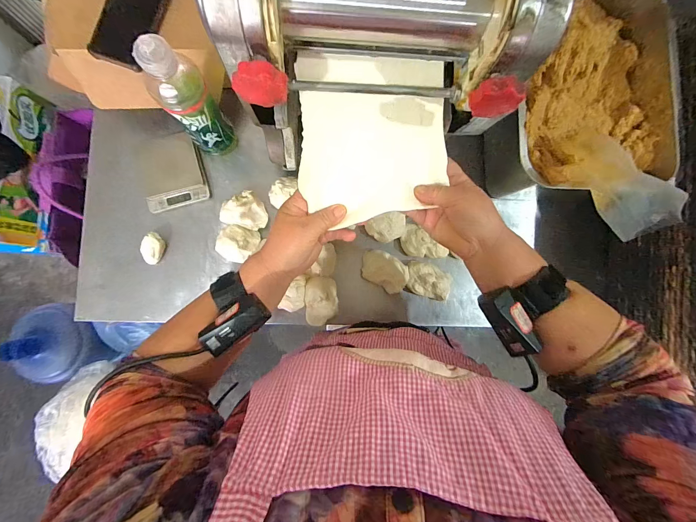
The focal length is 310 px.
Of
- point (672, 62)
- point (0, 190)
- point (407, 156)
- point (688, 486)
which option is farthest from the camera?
point (0, 190)

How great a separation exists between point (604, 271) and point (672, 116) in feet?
0.887

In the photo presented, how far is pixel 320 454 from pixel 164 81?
1.455 feet

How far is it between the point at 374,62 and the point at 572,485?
0.400 meters

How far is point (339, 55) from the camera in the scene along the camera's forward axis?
12.94 inches

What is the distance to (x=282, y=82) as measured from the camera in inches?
10.35

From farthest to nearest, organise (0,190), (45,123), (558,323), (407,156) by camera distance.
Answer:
(45,123), (0,190), (407,156), (558,323)

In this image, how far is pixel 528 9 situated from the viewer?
236 mm

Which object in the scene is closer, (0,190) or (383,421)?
(383,421)

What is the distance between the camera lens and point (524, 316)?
0.306m

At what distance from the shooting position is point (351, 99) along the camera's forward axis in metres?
0.342

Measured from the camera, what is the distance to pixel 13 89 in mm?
669

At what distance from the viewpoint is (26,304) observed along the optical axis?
124.0cm

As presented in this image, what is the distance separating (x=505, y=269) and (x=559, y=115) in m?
0.350

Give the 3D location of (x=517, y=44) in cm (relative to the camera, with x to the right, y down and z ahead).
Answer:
(13.9, -17.7, 25.4)

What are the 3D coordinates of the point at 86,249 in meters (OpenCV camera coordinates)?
(-0.455, -0.019, 0.539)

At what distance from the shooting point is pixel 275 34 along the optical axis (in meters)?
0.248

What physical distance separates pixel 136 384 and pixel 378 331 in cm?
29.4

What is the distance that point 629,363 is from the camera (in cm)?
28.1

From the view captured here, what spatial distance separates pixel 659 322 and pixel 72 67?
1002 mm

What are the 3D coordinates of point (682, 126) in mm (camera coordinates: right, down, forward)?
(521, -209, 483)
